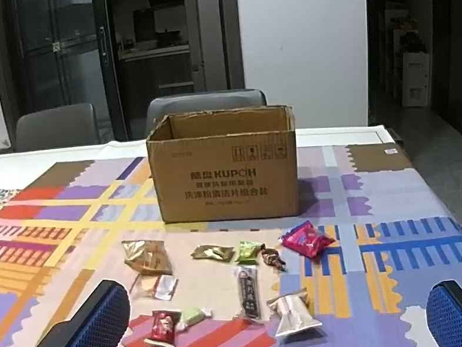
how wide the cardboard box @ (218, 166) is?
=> 22.8 cm.
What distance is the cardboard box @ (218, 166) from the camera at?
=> 55.0 cm.
